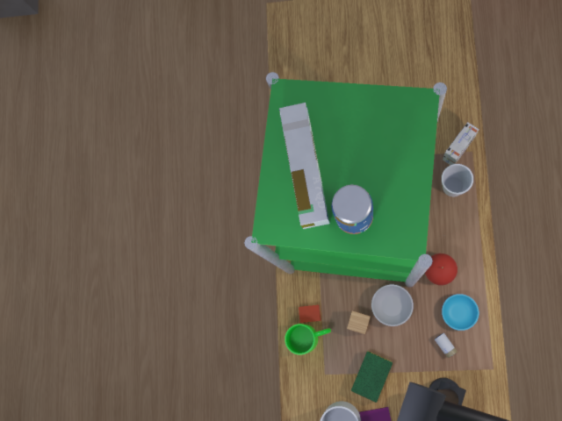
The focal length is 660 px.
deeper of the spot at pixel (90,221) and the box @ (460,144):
spot at pixel (90,221)
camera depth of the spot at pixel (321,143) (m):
1.09
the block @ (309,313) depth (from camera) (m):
1.52
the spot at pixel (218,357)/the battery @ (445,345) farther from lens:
spot at pixel (218,357)
